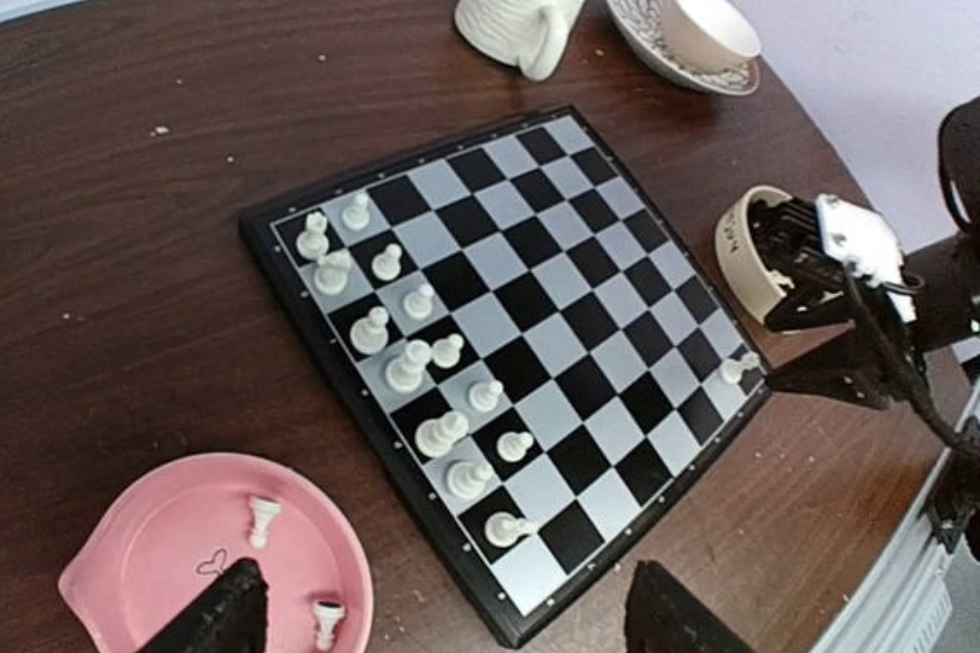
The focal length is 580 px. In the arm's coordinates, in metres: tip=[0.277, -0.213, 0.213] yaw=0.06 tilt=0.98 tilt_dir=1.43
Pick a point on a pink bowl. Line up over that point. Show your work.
Pink bowl: pixel (175, 527)
Where the gripper would land: (336, 592)
Offset right in the image ≈ -0.079 m
Offset up in the image ≈ 0.023 m
Image right, in the arm's axes = (cos(yaw), sin(yaw)) = (cos(0.06), sin(0.06)) = (0.998, 0.060)
Image up, in the arm's axes = (-sin(yaw), cos(yaw)) = (-0.060, 0.998)
Move = offset right * image right + offset up * image up = -0.079 * (0.998, 0.060) + 0.023 * (-0.060, 0.998) = (-0.080, 0.018) m
New position = tip + move = (0.277, -0.213) + (-0.080, 0.018) = (0.197, -0.195) m
Distance to move = sqrt((-0.080)^2 + 0.018^2) = 0.082 m
Lined up to begin with (within 0.02 m)? 0.082 >= 0.02, so no
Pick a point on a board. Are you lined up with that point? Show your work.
Board: pixel (574, 294)
Where the gripper would land: (336, 592)
Offset right in the image ≈ 0.137 m
Offset up in the image ≈ 0.180 m
Image right, in the arm's axes = (cos(yaw), sin(yaw)) = (cos(0.06), sin(0.06)) = (0.998, 0.060)
Image up, in the arm's axes = (-sin(yaw), cos(yaw)) = (-0.060, 0.998)
Move = offset right * image right + offset up * image up = 0.137 * (0.998, 0.060) + 0.180 * (-0.060, 0.998) = (0.126, 0.188) m
New position = tip + move = (0.277, -0.213) + (0.126, 0.188) = (0.403, -0.025) m
Distance to move = sqrt(0.126^2 + 0.188^2) = 0.226 m
Lined up (within 0.02 m)? 0.226 >= 0.02, so no
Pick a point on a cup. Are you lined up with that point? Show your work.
Cup: pixel (517, 12)
Where the gripper would land: (336, 592)
Offset right in the image ≈ 0.098 m
Offset up in the image ≈ 0.408 m
Image right, in the arm's axes = (cos(yaw), sin(yaw)) = (cos(0.06), sin(0.06)) = (0.998, 0.060)
Image up, in the arm's axes = (-sin(yaw), cos(yaw)) = (-0.060, 0.998)
Move = offset right * image right + offset up * image up = 0.098 * (0.998, 0.060) + 0.408 * (-0.060, 0.998) = (0.073, 0.413) m
New position = tip + move = (0.277, -0.213) + (0.073, 0.413) = (0.350, 0.200) m
Distance to move = sqrt(0.073^2 + 0.413^2) = 0.419 m
Lined up (within 0.02 m)? 0.419 >= 0.02, so no
